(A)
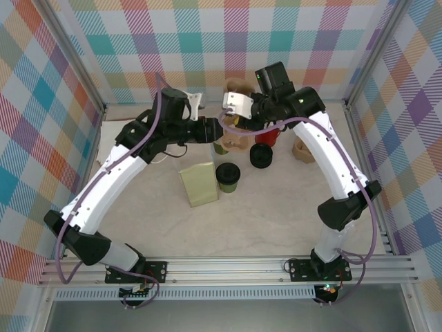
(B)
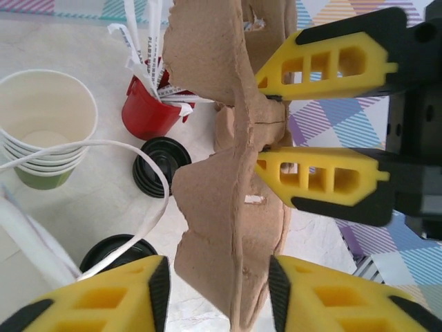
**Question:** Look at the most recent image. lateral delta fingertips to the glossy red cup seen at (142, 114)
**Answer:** 12.0 cm to the left

